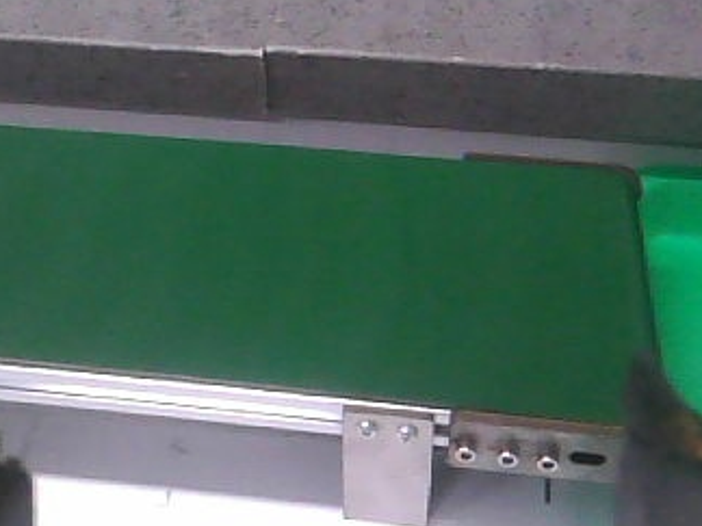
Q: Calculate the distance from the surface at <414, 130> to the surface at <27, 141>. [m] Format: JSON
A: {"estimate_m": 0.193}
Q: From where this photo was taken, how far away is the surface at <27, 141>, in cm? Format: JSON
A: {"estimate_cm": 50.0}
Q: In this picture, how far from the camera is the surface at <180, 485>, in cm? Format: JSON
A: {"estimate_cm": 44.9}
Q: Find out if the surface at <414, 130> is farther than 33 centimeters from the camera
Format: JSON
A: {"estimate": true}
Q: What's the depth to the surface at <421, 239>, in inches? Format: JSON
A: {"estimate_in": 17.9}
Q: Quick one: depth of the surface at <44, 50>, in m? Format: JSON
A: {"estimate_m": 0.532}
